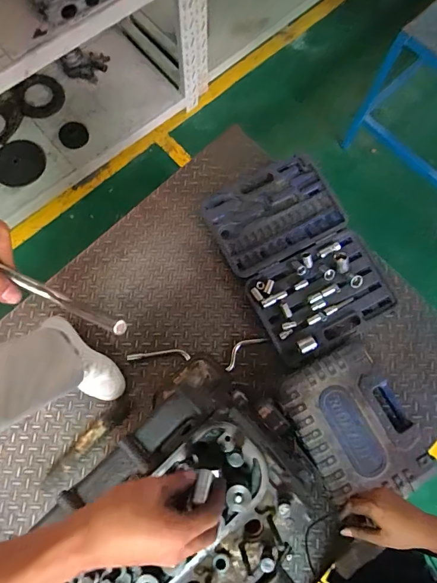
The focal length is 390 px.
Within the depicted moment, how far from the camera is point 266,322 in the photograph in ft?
3.65

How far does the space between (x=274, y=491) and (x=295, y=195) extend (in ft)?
2.90

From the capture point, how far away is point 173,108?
1.99 metres

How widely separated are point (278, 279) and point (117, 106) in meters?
1.44

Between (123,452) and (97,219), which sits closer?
(123,452)

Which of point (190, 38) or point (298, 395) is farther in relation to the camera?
point (190, 38)

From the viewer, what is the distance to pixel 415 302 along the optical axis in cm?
115.0

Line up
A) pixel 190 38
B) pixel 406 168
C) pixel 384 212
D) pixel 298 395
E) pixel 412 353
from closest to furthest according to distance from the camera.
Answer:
pixel 298 395
pixel 412 353
pixel 190 38
pixel 406 168
pixel 384 212

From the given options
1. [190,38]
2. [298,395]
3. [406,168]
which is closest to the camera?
[298,395]

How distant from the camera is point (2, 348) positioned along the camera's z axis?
2.517 ft

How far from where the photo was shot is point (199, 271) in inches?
45.71

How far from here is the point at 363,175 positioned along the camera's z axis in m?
2.09

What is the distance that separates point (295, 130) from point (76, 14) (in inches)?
45.62

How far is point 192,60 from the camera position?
1.82m

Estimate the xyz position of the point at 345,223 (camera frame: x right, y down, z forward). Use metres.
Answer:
(0.379, -0.203, 1.168)

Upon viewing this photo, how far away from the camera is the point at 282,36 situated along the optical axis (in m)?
2.19

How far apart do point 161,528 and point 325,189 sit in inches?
40.96

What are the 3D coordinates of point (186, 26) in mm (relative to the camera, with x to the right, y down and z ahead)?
(-133, -1088, 1605)

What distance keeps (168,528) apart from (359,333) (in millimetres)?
876

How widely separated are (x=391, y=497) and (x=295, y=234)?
0.71 m

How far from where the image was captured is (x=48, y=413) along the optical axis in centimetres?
107.9

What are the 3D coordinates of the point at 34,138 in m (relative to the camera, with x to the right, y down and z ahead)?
(-0.921, -0.766, 1.961)

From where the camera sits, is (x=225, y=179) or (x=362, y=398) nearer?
(x=362, y=398)
